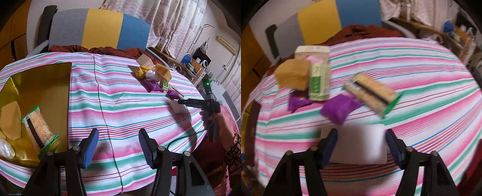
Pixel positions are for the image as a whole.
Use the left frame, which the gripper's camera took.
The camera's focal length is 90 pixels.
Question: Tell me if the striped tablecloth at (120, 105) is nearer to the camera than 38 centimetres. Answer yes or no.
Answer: Yes

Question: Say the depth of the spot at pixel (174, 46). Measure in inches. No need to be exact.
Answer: 44 inches

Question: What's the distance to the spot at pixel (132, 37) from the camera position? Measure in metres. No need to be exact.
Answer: 0.83 metres

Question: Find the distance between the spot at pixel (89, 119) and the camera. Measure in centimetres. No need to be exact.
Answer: 19 centimetres

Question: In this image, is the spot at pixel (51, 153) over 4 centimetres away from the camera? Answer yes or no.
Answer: Yes

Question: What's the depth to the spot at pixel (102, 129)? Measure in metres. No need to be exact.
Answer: 0.19 metres

